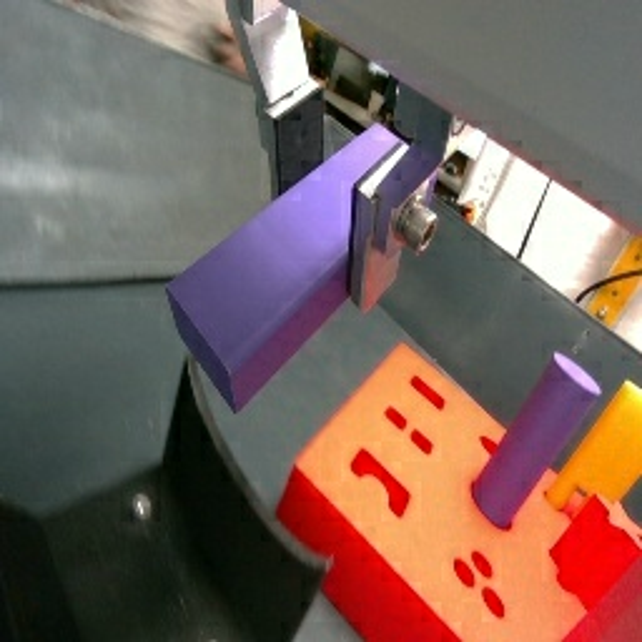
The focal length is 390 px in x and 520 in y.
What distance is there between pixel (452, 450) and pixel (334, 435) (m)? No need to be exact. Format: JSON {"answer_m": 0.12}
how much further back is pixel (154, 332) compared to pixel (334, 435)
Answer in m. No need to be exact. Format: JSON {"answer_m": 0.07}
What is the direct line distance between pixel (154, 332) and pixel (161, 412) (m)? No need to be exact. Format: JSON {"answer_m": 0.08}
